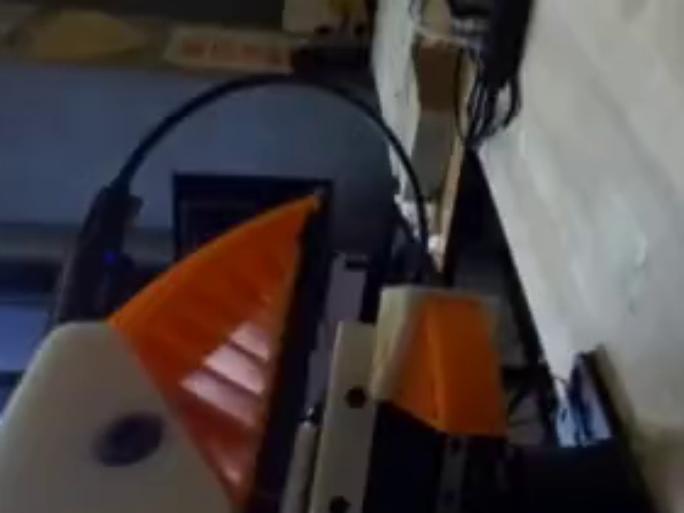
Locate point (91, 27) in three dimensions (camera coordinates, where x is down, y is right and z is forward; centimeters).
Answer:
(-85.0, -90.9, 345.2)

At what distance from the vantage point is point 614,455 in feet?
1.732

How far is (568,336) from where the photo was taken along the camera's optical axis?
25.65 inches

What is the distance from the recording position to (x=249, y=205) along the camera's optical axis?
2.319m

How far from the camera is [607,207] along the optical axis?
590 mm

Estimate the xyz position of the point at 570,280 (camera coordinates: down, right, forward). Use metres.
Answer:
(0.019, 0.171, 0.654)

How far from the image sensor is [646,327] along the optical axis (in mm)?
513

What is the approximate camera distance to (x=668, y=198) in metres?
0.494

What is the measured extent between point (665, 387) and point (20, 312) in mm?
3434

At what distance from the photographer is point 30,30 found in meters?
3.401

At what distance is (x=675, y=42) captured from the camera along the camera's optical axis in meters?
0.501

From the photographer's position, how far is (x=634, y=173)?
545 mm

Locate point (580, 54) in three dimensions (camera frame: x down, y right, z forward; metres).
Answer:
(-0.157, 0.184, 0.665)

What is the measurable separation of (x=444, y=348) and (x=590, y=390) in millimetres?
329

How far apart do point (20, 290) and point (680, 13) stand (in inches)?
135.04
